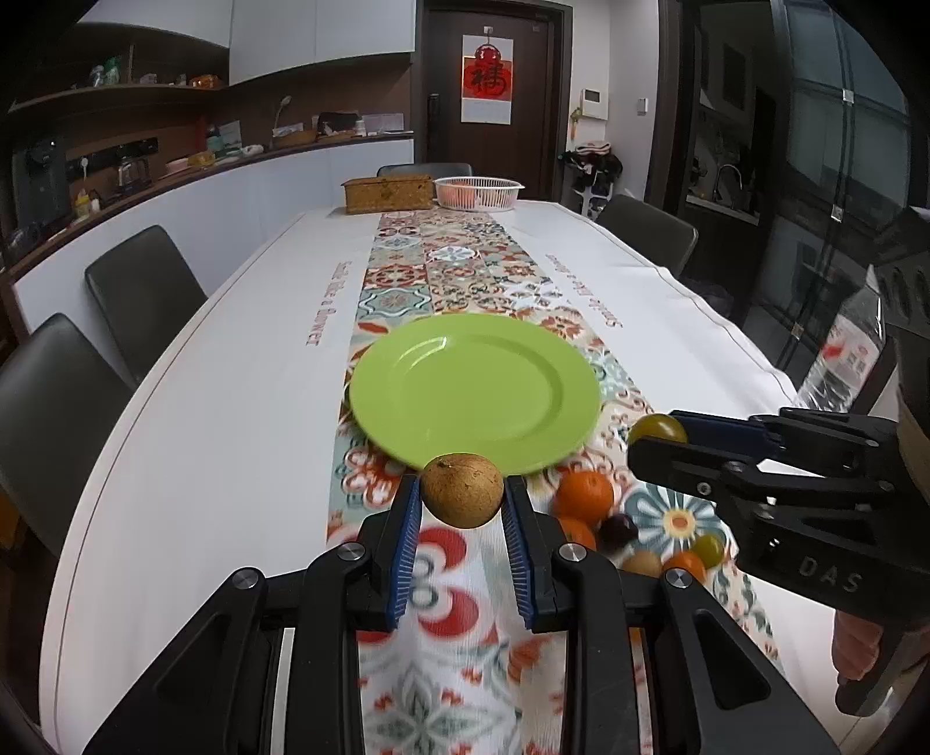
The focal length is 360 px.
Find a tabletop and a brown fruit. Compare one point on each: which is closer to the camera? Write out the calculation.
Tabletop: at (233, 407), depth ≈ 30.2 cm
Brown fruit: at (462, 489), depth ≈ 10.8 cm
Depths: 10.8 < 30.2
Closer: brown fruit
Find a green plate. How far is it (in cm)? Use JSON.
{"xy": [474, 398], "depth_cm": 31.0}
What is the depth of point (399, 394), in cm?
30.6
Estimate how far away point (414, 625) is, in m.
0.17
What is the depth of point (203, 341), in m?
0.40
